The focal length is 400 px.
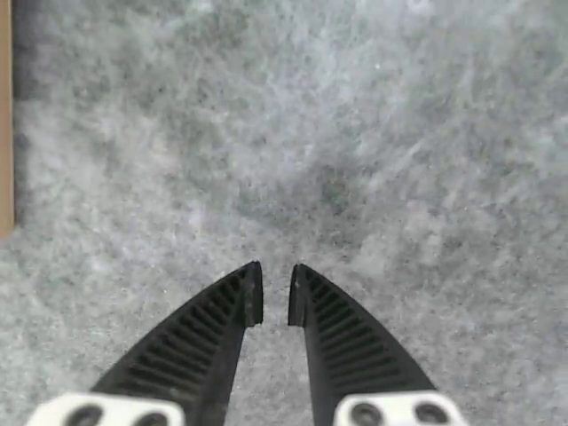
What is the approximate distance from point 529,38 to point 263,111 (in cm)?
8.1

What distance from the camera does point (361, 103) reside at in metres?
0.121

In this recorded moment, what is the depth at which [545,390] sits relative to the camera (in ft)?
0.499

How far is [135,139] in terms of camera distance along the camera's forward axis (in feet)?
0.397

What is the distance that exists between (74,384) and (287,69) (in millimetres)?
133

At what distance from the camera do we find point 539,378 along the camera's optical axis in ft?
0.494

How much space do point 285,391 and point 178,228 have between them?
7.3cm

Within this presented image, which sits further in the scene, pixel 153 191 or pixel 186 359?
pixel 153 191

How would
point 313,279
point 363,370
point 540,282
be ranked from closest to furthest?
point 363,370 < point 313,279 < point 540,282

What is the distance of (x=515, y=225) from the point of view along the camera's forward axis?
133 millimetres

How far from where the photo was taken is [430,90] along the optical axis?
0.120 meters

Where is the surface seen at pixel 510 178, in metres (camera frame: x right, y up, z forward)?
(0.070, 0.011, 0.128)

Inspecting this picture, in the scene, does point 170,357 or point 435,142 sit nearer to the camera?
point 170,357

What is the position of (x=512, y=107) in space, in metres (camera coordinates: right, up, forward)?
(0.067, 0.032, 0.122)

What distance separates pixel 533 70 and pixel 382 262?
0.074 metres

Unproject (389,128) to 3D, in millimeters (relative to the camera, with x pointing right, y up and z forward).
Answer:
(30, 26, 123)

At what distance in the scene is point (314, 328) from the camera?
0.100 meters

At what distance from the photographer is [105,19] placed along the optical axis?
0.112m

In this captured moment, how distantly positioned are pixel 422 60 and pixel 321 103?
0.103 ft

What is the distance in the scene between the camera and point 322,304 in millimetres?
108

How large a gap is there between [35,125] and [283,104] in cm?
7.4

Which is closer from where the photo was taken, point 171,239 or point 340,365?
point 340,365

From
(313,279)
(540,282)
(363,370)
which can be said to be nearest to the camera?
(363,370)
